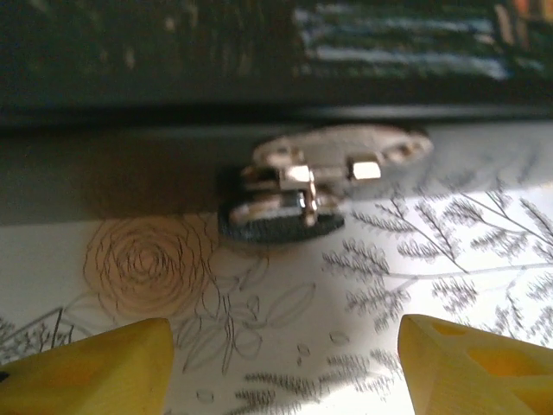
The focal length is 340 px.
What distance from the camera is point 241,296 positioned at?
11.3 cm

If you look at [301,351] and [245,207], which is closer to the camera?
[245,207]

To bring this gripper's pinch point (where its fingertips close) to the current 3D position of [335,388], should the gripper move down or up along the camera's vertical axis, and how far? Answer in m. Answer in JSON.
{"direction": "down", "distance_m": 0.027}

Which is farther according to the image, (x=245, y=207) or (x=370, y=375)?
(x=370, y=375)

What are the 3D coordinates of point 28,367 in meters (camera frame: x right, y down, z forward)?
(-0.049, 0.032, 0.066)

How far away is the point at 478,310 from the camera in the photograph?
0.127 meters

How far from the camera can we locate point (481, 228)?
13.3 centimetres

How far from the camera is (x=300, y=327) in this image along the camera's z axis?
4.51 inches

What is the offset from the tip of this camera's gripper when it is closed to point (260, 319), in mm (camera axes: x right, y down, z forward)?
(-8, 3, 19)

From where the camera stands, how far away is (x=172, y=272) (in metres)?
0.110

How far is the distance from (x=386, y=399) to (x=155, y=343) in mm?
83

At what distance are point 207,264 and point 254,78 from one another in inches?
3.46

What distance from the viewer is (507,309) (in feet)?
0.425

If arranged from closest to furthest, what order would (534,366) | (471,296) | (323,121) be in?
(323,121) < (534,366) < (471,296)

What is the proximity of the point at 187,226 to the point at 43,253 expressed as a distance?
1.75 inches

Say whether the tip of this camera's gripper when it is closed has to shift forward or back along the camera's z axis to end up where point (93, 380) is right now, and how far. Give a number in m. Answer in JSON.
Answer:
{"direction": "back", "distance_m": 0.033}

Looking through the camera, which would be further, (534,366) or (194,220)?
(194,220)

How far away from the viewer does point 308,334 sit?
0.115 meters

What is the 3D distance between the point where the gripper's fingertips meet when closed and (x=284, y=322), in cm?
2.1

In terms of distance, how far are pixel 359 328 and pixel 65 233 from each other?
102 mm

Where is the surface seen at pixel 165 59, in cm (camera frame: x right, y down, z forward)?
(-1.1, -1.4, 3.2)

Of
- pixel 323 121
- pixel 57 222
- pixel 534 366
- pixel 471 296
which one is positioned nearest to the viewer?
pixel 323 121

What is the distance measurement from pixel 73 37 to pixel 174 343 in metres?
0.098

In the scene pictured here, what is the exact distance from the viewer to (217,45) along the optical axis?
1.29 inches

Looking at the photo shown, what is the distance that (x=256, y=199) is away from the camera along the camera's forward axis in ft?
0.212

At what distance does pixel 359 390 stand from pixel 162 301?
0.242 feet

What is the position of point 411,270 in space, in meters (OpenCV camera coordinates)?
(0.049, 0.023, 0.125)
